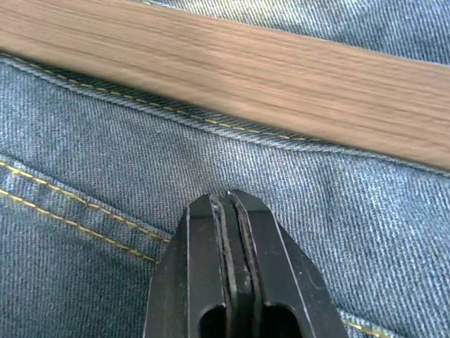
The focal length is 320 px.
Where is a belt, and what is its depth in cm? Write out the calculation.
Pixel: (227, 73)
Edge pixels: (209, 108), (231, 21)
Apparent span = √((231 - 209)² + (108 - 21)²) = 90 px
True span ≈ 2.9 cm
Distance = focal length × true span / apparent span = 320 × 2.9 / 90 = 10.3 cm
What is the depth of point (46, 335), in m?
0.086
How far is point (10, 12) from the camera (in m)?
0.098
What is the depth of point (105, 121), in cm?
10.3
